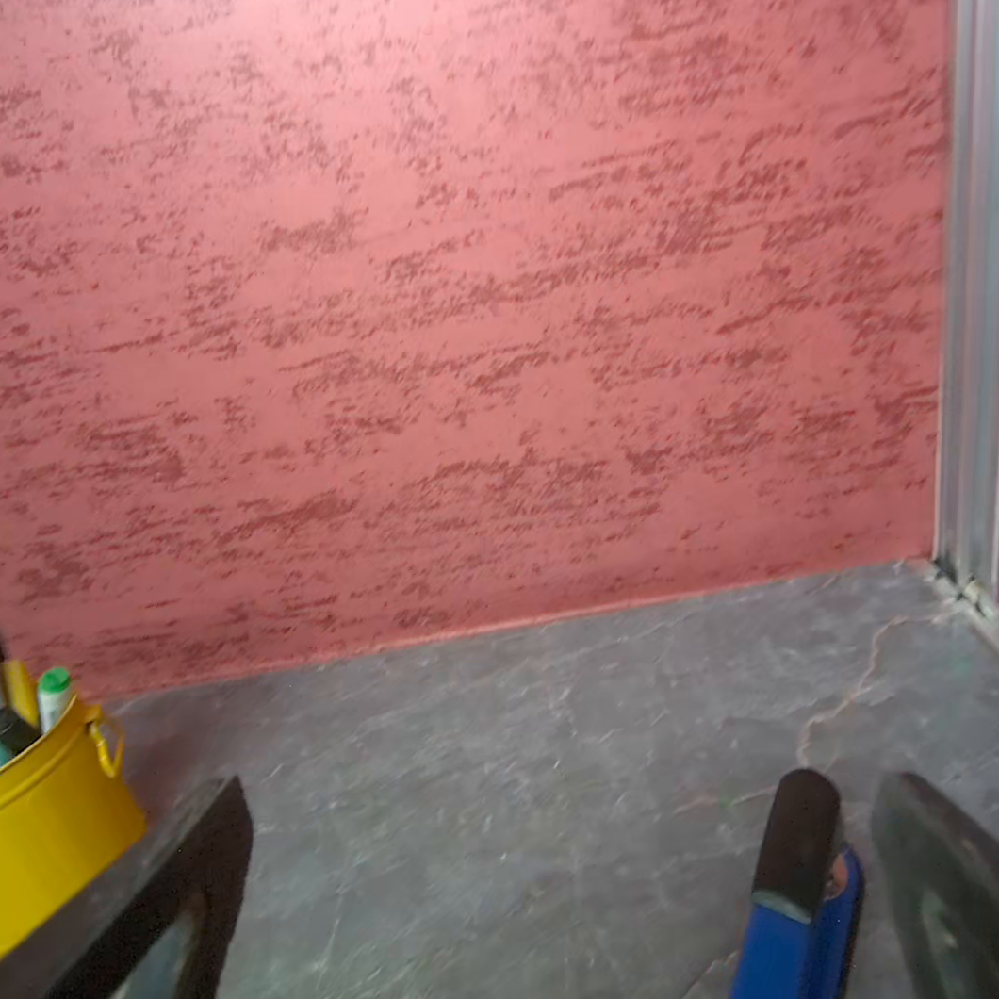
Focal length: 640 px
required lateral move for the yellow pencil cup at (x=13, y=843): Left.
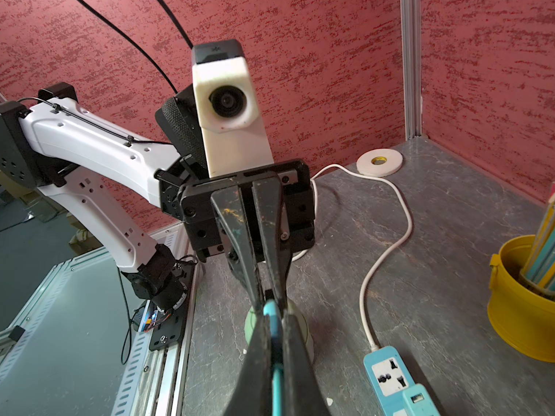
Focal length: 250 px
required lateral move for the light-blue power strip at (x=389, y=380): Right.
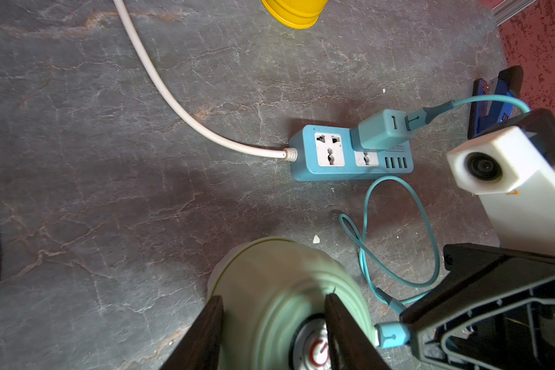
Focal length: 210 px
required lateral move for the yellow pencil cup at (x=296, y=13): Right.
